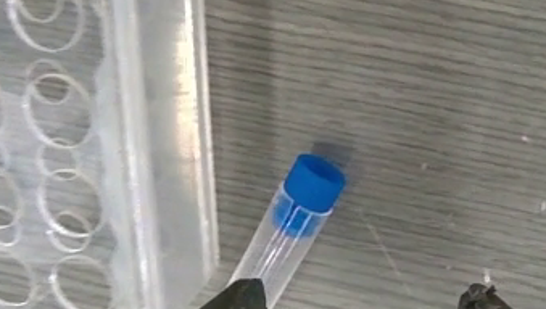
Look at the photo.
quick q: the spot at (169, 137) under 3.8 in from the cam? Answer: no
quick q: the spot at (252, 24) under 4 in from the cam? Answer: no
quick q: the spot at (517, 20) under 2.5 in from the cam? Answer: no
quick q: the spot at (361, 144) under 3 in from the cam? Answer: no
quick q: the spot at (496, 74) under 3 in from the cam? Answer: no
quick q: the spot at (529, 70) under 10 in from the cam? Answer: yes
